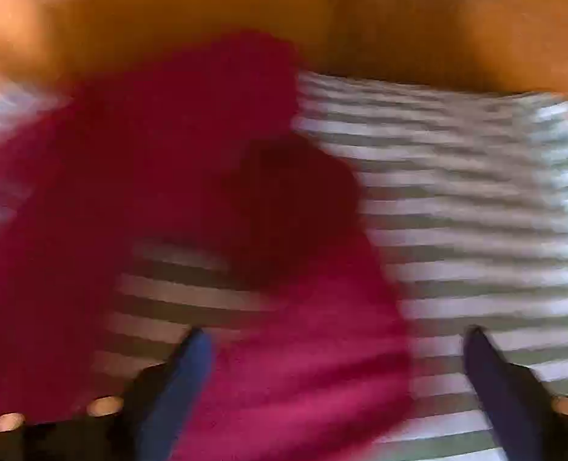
**Question:** How far away from the viewer does the red garment near x=105, y=217 sit?
**Answer:** 10.8 inches

**Question:** For the log: distance between the spot at x=271, y=57 and the red garment near x=105, y=217?
**Answer:** 9.7 inches

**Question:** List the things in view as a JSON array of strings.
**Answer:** ["red cloth", "striped fabric", "orange-brown surface along the top edge", "gripper fingers"]

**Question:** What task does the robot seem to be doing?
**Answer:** Handling or folding cloth

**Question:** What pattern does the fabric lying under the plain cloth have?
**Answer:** It has alternating light and grey-green stripes.

**Question:** Tell me the distance from the viewpoint to the spot at x=243, y=220.
**Answer:** 11.1 inches

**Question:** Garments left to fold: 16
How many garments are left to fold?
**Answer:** 16 garments

**Question:** Need depth of the spot at x=338, y=412 from the camera.
**Answer:** 8.0 inches

